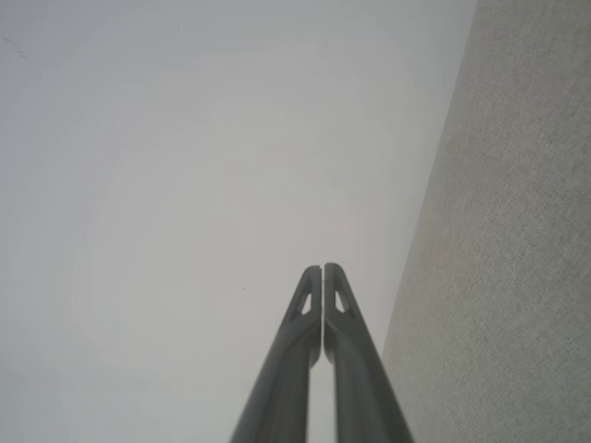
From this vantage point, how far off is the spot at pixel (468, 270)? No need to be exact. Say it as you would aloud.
twenty-five centimetres

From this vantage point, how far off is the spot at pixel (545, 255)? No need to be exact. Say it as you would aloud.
sixteen centimetres

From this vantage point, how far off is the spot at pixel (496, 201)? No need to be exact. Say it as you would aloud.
twenty-one centimetres

